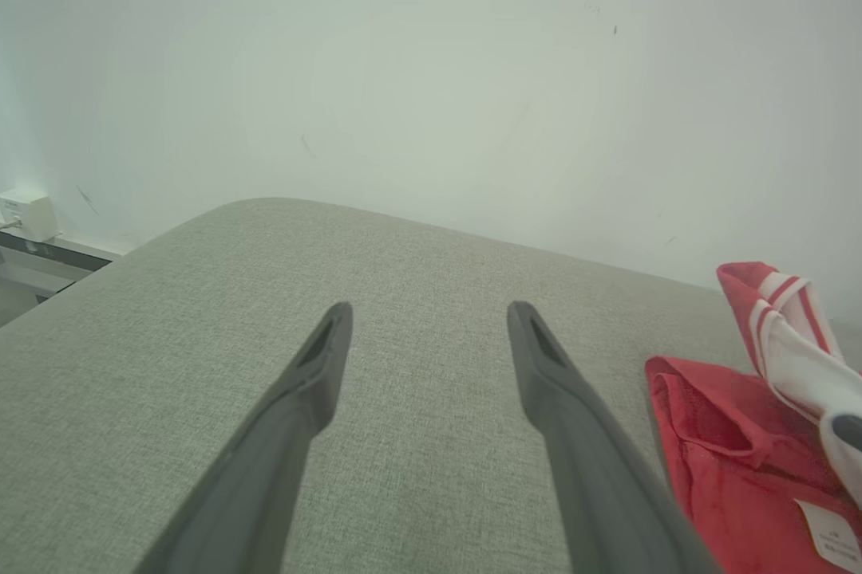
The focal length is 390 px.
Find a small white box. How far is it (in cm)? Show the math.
Position in the image: (25, 204)
Opposite edges: (6, 222), (51, 208)
Size in pixels = sqrt((51 - 6)**2 + (222 - 208)**2) = 47 px
Actual size ~ 9.0 cm
Depth = focal length * actual size / size in pixels = 390 * 9.0 / 47 = 74.7 cm
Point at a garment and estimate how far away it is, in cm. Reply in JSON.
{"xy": [745, 431], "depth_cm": 19.6}
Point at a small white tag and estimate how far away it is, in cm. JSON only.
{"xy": [834, 536], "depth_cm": 18.1}
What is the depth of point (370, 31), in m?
0.512
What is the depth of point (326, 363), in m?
0.085
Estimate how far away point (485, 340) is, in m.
0.274
